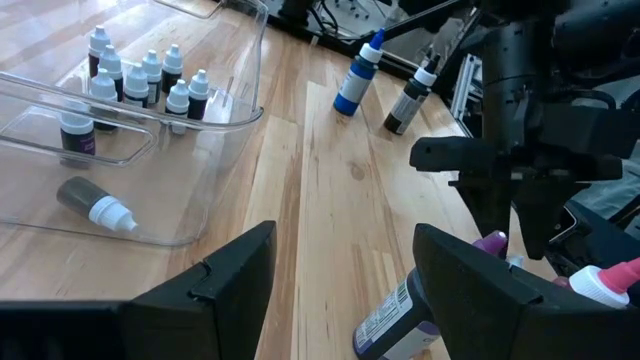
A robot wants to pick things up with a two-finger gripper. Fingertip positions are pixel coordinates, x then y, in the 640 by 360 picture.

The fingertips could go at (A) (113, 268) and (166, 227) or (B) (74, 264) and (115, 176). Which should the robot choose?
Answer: B

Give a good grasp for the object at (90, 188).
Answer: [[65, 235], [127, 201]]

